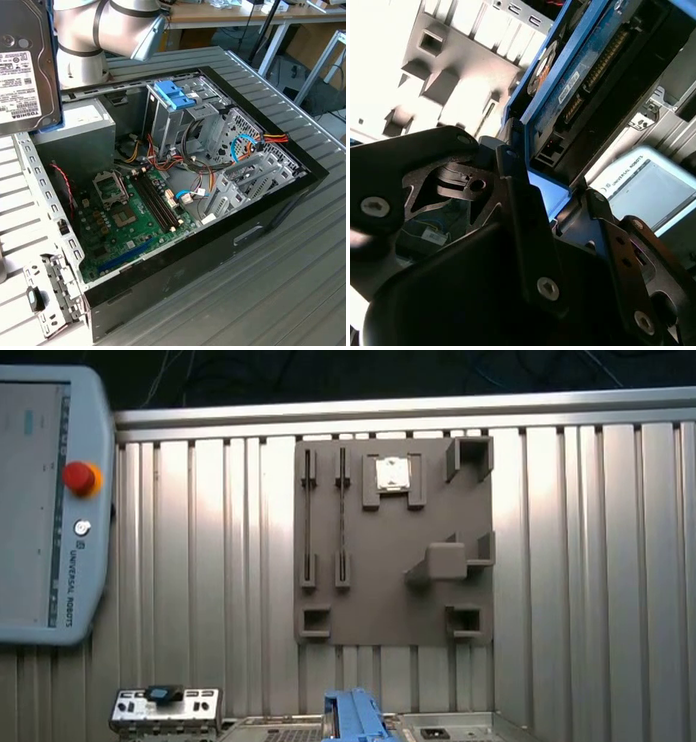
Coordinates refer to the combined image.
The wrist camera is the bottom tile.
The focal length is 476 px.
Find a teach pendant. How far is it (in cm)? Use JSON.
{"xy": [11, 498], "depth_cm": 50.1}
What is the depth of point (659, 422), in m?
0.49
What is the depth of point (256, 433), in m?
0.52
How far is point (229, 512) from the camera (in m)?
0.52
